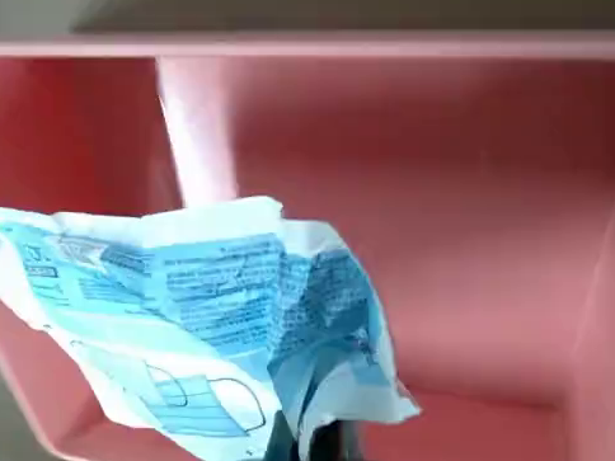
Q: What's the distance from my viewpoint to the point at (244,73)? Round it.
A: 10 inches
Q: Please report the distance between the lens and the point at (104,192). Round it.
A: 12 inches
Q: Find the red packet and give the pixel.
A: Not found
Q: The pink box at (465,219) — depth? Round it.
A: 10 inches
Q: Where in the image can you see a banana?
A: Can't see any banana
